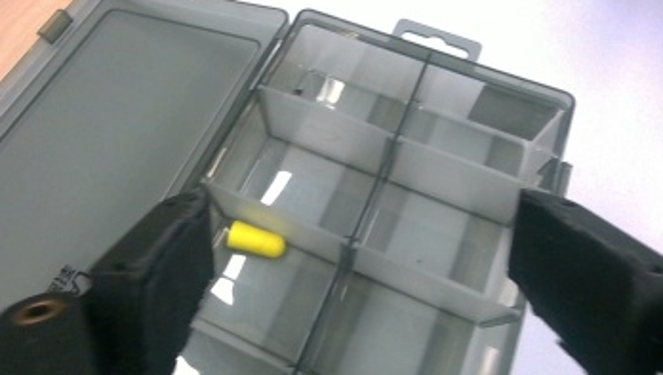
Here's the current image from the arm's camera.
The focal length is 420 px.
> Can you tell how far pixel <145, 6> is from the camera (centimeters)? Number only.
24.2
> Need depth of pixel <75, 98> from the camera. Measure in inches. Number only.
8.8
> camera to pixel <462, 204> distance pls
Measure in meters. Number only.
0.197
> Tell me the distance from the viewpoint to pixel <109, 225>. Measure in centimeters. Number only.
19.5
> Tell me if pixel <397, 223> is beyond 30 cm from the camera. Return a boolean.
false
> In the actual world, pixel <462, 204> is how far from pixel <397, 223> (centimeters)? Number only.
3.2
